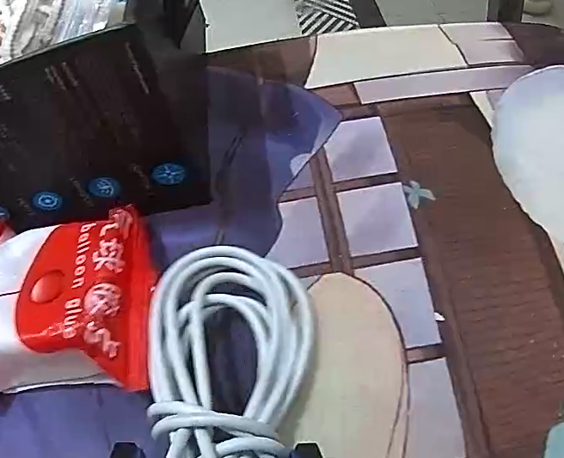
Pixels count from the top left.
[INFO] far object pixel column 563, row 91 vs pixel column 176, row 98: Pixel column 563, row 91.
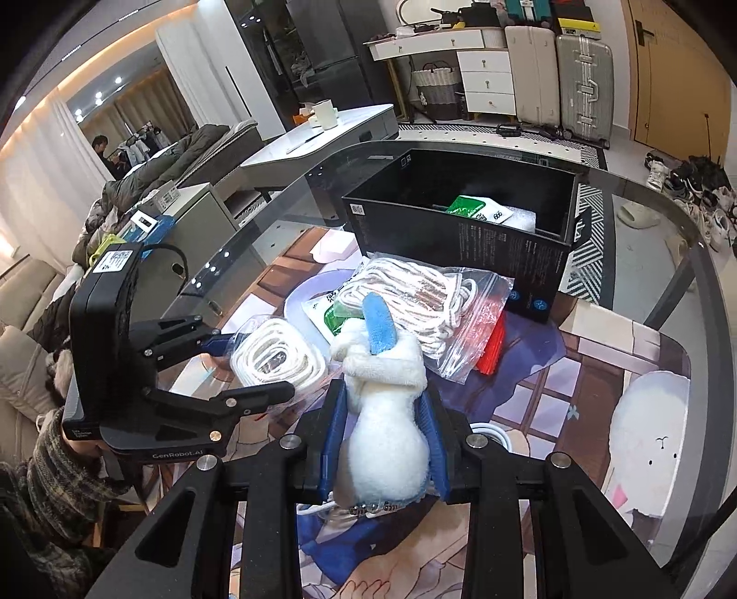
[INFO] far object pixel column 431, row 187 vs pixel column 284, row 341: Pixel column 431, row 187.
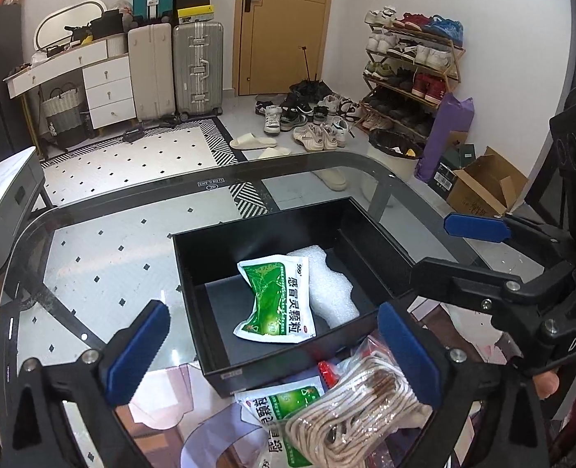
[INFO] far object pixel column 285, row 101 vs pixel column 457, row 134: Pixel column 285, row 101.
